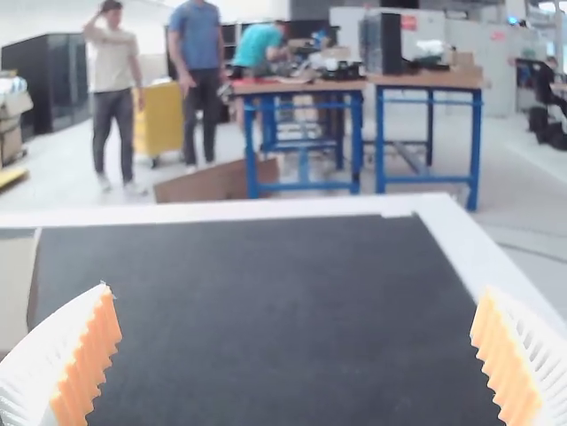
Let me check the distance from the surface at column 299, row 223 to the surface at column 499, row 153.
I'd say 5.00m.
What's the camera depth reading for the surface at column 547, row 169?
4.55m.
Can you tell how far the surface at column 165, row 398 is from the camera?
0.47m or so.
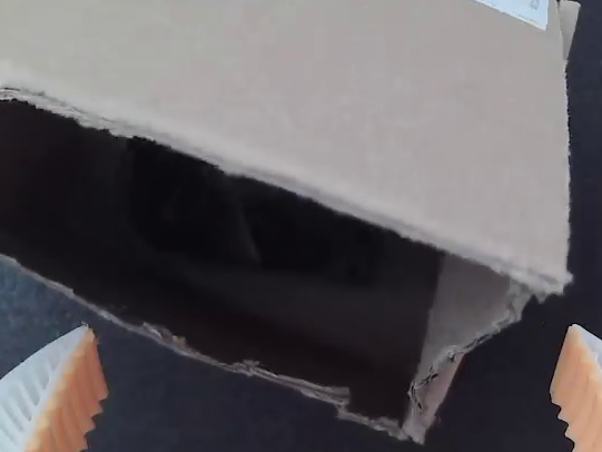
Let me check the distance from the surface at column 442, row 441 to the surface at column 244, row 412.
I'd say 0.08m.
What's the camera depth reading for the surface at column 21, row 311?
0.26m.
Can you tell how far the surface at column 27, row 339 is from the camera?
0.26m or so.
